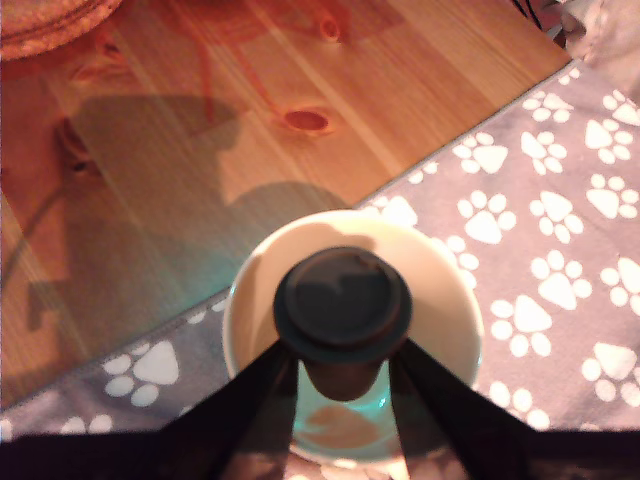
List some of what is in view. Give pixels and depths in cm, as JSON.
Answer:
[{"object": "dark brown coffee capsule", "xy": [342, 308], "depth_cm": 10.1}, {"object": "coffee cup", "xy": [455, 300], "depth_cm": 15.3}]

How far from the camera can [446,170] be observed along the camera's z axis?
268 millimetres

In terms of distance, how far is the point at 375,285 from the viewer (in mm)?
106

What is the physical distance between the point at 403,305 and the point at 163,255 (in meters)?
0.16

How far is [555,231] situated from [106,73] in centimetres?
28.1

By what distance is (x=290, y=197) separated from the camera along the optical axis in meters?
0.25

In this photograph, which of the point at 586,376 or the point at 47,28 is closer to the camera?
the point at 586,376

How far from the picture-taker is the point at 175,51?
0.29m

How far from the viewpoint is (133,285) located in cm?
22.0

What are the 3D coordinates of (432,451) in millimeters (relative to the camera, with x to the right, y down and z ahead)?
(20, 39, 85)

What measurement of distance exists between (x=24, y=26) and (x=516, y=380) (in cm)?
32.3

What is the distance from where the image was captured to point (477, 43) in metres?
0.32

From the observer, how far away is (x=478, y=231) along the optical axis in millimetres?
252

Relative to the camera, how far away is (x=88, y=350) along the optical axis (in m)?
0.20

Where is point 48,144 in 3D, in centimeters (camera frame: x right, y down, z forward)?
(-15.1, -5.5, 25.0)

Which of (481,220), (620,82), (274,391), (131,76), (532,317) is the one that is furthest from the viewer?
(620,82)

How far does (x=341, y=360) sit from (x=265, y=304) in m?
0.07

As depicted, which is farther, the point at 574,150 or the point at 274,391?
the point at 574,150
